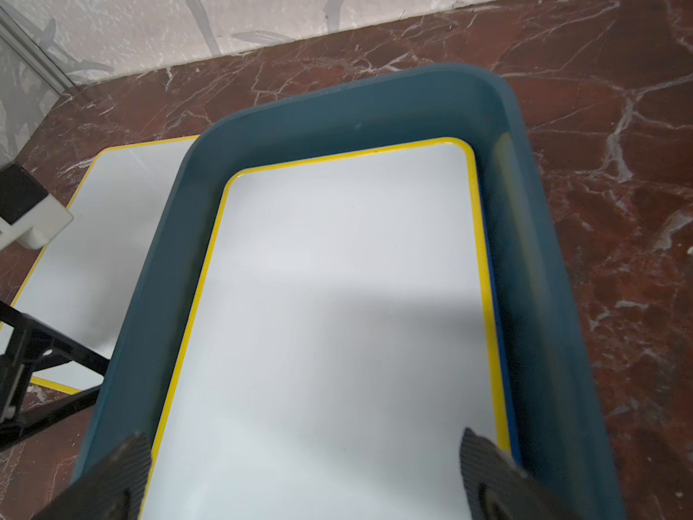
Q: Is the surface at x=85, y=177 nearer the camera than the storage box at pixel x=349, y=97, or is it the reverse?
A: The storage box at pixel x=349, y=97
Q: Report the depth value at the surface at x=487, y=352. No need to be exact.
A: 19 centimeters
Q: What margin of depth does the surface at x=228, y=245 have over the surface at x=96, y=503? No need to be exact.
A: 20 centimeters
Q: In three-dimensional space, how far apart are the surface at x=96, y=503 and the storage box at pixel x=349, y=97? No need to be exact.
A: 26 centimeters
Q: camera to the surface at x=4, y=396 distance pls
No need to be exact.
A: 14 centimeters
